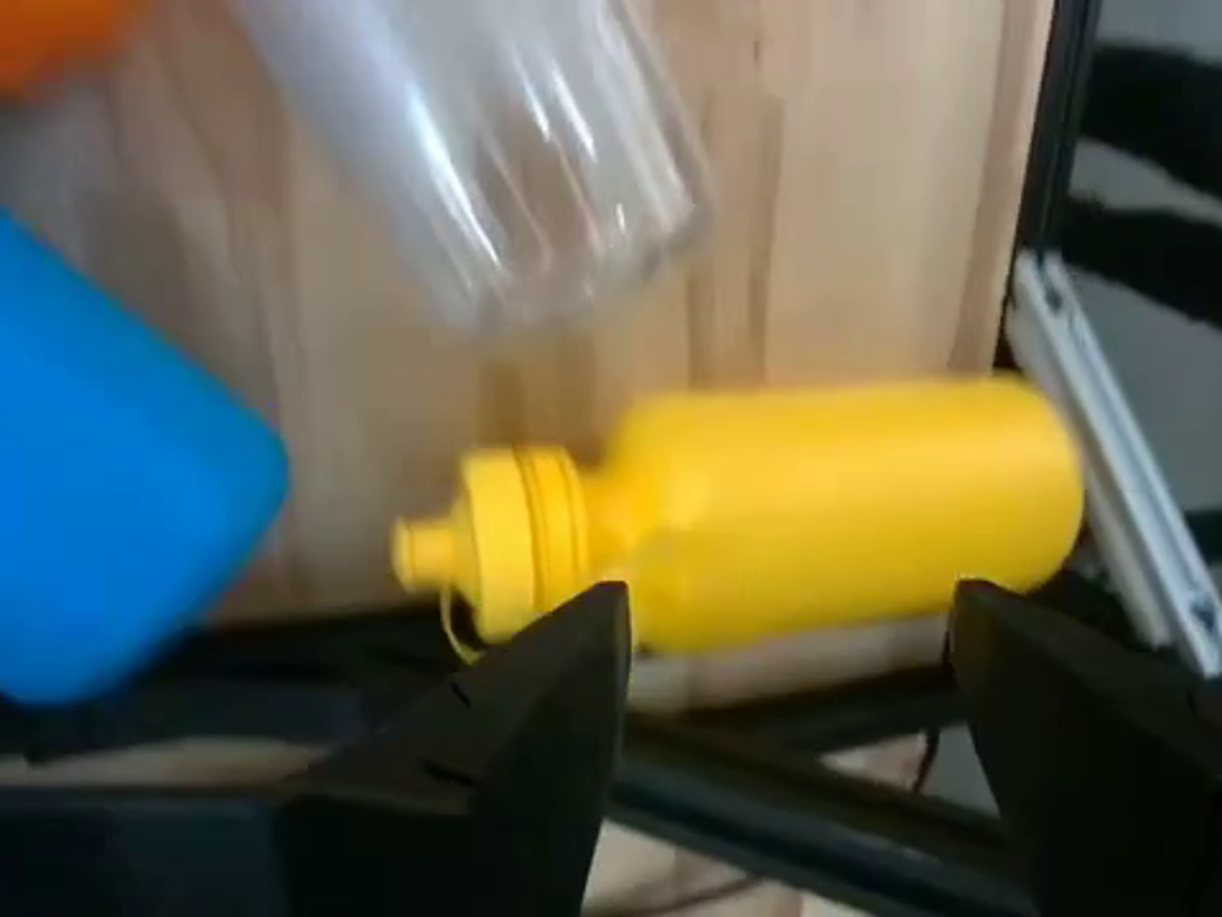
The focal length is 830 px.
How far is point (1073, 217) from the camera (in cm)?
32.1
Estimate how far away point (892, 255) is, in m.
0.273
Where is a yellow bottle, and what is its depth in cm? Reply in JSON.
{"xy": [785, 510], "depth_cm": 21.5}
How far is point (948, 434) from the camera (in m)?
0.237
